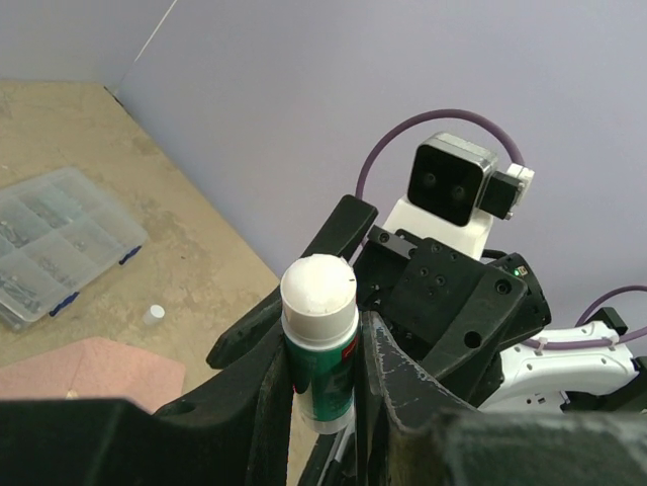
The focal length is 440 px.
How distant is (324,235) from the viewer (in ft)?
0.79

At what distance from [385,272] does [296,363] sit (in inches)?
6.52

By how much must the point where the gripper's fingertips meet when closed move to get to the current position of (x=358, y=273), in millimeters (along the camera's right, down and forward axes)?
(18, -7, 112)

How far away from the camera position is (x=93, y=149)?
0.71 meters

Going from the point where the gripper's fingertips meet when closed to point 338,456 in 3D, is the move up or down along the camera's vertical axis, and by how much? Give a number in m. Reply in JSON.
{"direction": "down", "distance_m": 0.283}

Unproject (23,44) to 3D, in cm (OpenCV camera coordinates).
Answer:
(-42.1, -28.0, 64.3)

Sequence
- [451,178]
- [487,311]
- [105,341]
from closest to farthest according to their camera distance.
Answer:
1. [487,311]
2. [451,178]
3. [105,341]

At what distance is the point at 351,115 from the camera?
745 mm

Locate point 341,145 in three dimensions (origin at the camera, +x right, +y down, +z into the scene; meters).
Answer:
(0.032, -0.171, 0.766)

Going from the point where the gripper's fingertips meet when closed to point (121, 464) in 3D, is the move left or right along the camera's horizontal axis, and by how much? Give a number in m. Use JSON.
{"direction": "left", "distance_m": 0.018}

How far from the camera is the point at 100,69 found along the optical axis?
2.625 feet

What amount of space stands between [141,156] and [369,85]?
0.41 metres

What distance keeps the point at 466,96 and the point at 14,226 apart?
0.63 meters

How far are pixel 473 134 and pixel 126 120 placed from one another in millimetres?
613

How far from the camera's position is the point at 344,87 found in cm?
73.4

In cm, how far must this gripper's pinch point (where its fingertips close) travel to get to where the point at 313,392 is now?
3.5

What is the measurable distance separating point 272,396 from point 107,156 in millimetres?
744

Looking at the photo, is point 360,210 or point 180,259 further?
point 180,259

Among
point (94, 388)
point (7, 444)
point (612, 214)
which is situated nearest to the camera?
point (7, 444)

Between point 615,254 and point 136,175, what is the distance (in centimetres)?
80.0

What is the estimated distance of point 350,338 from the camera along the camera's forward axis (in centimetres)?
10.8

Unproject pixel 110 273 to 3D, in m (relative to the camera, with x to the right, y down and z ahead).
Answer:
(-0.277, 0.040, 0.588)

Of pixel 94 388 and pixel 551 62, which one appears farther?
pixel 551 62

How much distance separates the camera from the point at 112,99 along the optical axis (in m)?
0.82

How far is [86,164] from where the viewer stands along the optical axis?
0.68 m

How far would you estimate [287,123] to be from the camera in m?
0.79

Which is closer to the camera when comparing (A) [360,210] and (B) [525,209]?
(A) [360,210]
